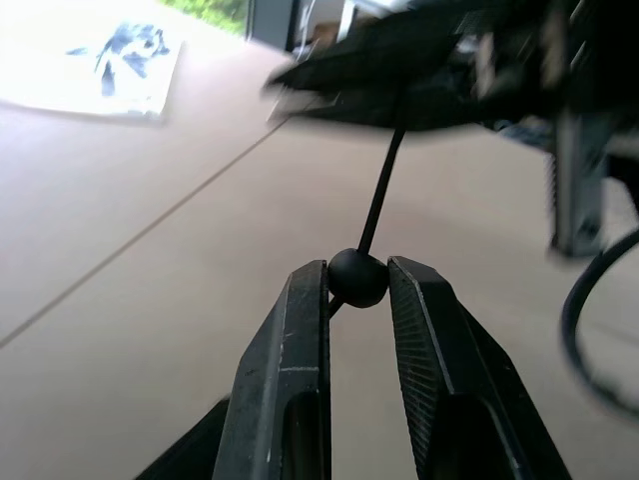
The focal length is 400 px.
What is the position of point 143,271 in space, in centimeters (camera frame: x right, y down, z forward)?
(-10.8, 1.8, 23.9)

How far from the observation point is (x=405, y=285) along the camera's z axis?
3.30 inches

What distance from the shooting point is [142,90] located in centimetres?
38.5

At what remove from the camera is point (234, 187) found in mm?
316

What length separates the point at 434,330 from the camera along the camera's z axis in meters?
0.067

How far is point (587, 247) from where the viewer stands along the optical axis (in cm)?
12.3

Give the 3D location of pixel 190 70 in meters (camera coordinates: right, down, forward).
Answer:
(-0.150, -0.198, 0.450)

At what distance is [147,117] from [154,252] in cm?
17.4

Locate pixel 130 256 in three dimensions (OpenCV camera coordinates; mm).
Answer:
(-119, 9, 244)

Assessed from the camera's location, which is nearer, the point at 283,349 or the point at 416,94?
the point at 283,349

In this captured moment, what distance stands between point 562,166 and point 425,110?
0.046 metres

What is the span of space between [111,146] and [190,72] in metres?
0.171

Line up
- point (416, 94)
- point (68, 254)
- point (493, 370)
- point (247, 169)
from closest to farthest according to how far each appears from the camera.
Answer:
point (493, 370) → point (416, 94) → point (68, 254) → point (247, 169)

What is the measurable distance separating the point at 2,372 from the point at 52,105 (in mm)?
259

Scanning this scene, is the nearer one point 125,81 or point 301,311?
point 301,311

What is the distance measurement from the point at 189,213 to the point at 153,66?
0.241 m

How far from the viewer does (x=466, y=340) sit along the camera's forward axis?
0.215 feet

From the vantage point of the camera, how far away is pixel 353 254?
0.345 feet

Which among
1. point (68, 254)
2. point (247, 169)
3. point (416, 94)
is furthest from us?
point (247, 169)

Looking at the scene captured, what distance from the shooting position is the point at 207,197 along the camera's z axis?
0.986 feet

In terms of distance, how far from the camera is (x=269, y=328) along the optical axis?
2.82 inches

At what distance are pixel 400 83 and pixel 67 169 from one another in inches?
10.95

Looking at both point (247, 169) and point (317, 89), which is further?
point (247, 169)
